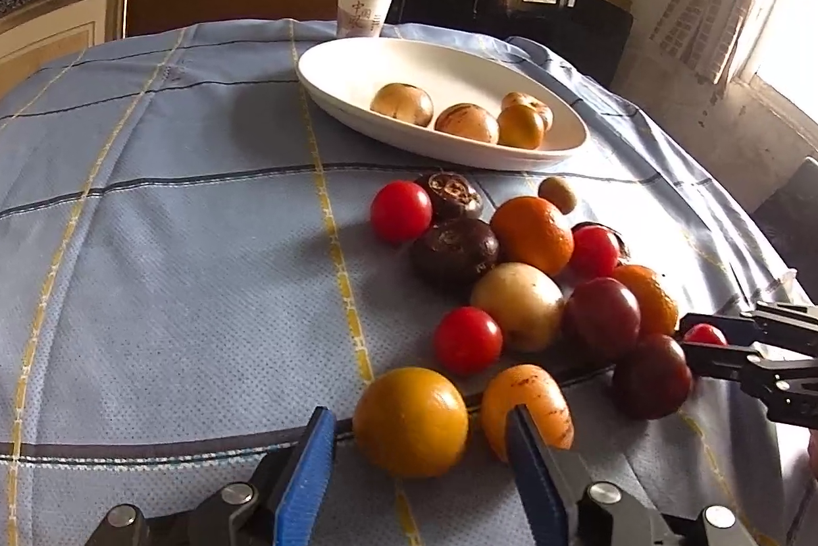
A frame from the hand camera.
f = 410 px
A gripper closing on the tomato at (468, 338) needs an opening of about 28 millimeters.
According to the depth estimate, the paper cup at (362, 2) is 372 millimeters from the camera.
